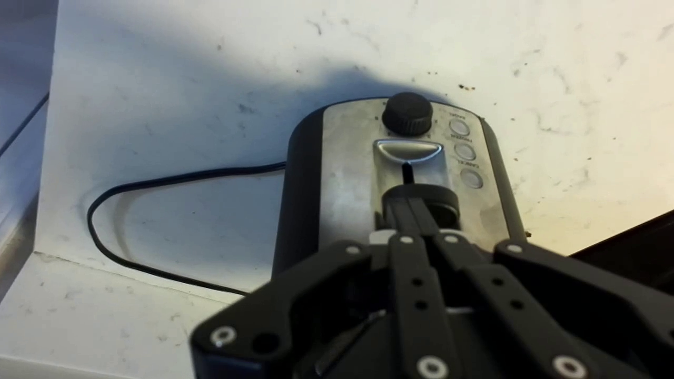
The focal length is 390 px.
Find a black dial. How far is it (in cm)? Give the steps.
Position in the image: (408, 112)
Opposite edges: (382, 112), (432, 116)
Span in pixels = √((432 - 382)² + (116 - 112)²) = 50 px
Real span ≈ 2.8 cm
Distance from the camera = focal length × real span / span in pixels = 390 × 2.8 / 50 = 21.8 cm
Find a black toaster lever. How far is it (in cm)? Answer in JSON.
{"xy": [446, 198], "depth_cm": 18.3}
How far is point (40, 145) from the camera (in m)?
0.523
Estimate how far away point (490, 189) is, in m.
0.208
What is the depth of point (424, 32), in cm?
23.0
